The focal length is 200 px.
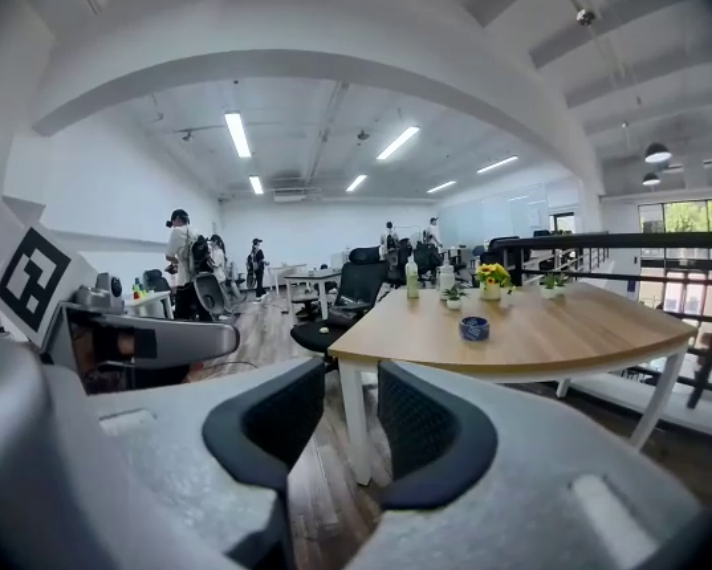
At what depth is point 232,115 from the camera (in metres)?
1.665

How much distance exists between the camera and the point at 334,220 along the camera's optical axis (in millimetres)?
5526

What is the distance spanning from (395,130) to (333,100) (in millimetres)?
1797

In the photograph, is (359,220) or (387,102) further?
(359,220)

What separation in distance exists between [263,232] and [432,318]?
18.371 ft

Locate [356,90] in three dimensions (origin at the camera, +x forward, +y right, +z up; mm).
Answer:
(2322, 20, 3044)

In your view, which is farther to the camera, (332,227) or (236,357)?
(332,227)

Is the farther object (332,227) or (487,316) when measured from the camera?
(332,227)

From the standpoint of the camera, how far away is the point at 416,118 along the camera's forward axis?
311.0cm

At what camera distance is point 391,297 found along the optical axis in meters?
1.106

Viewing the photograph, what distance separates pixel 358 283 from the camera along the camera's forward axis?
1.748 metres

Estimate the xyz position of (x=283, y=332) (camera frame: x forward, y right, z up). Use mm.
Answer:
(2696, -1013, -671)

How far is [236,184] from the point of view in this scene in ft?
15.589

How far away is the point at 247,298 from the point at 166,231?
2630 millimetres

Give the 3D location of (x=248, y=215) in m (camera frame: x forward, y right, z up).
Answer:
(5.138, -3.117, 1.973)

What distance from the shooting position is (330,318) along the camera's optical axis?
1.627m

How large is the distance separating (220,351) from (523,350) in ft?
2.037

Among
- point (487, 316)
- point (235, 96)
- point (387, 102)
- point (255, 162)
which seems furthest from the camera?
point (255, 162)

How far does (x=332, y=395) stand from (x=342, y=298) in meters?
0.793

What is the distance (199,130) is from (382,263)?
3.828m

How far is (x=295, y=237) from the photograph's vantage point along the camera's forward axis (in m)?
5.383

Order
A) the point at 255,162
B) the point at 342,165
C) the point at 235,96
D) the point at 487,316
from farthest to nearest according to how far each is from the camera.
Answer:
1. the point at 342,165
2. the point at 255,162
3. the point at 235,96
4. the point at 487,316

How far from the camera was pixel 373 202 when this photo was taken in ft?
18.667
